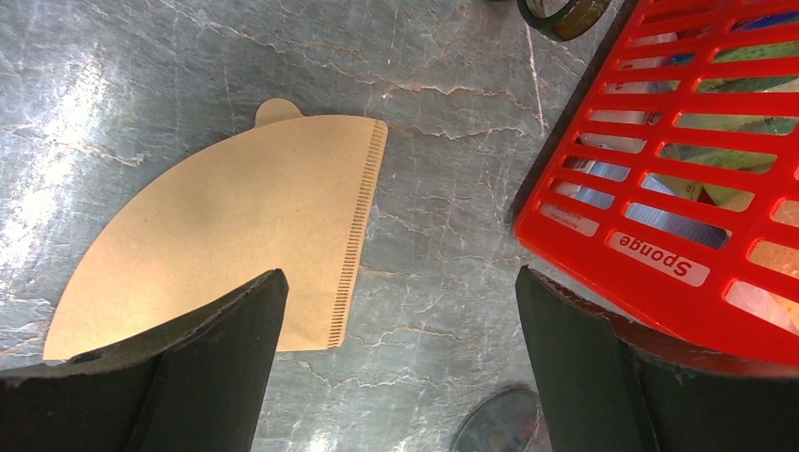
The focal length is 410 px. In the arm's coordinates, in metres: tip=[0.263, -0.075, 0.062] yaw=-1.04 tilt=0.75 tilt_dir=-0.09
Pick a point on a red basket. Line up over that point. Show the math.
Red basket: pixel (660, 255)
Going straight down, the gripper lands at: (348, 237)
Offset right in the image ≈ 0.090 m
Offset up in the image ≈ 0.005 m, ignoring height (the point only appears below the landing spot because of the viewpoint)
Image right, in the arm's axes = (cos(yaw), sin(yaw)) = (cos(-1.04), sin(-1.04)) = (0.506, -0.862)
Image up, in the arm's axes = (-sin(yaw), cos(yaw)) = (0.862, 0.506)
Move = offset right · image right + offset up · image up = 0.090 · (0.506, -0.862) + 0.005 · (0.862, 0.506) = (0.050, -0.075) m
Target = tip + move = (0.263, -0.075) + (0.050, -0.075) = (0.313, -0.150) m
Length of the move = √(0.050² + (-0.075)²) = 0.090 m
Already lined up (within 0.02 m)? 0.090 ≥ 0.02, so no
